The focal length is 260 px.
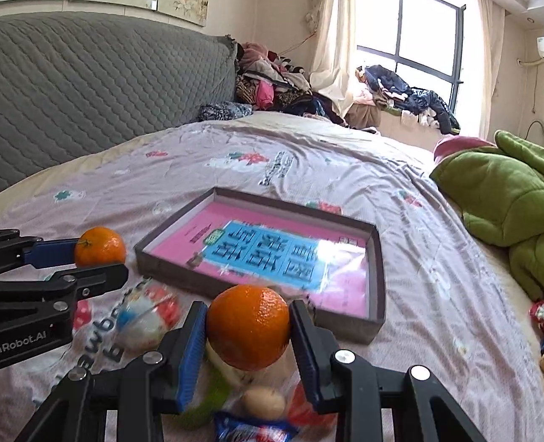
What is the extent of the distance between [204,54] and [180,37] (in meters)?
0.236

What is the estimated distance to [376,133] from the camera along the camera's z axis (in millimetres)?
2219

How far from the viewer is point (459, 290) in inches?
12.68

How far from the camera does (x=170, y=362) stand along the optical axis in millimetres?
66

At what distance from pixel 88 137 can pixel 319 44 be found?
231.4 centimetres

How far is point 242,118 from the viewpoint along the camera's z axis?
1383 millimetres

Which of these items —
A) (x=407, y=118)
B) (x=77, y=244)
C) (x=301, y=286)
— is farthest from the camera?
(x=407, y=118)

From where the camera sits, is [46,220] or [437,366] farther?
[46,220]

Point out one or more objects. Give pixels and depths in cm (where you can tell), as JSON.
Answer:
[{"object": "walnut", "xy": [264, 401], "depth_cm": 15.3}, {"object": "shallow grey box", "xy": [376, 283], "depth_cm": 30.7}, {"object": "clear wrapped snack", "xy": [151, 317]}]

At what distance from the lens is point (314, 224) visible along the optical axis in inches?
17.31

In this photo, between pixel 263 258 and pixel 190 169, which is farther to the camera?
pixel 190 169

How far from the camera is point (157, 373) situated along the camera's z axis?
62 millimetres

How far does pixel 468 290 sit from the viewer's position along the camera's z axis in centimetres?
32.2

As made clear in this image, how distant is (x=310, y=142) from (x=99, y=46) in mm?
881

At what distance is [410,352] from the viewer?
228 mm

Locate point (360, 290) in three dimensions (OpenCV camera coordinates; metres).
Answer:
(0.114, 0.086, 0.309)

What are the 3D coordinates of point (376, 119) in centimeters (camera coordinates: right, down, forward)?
(113.0, -109.6, 248.3)

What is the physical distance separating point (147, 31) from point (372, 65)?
268.4 centimetres
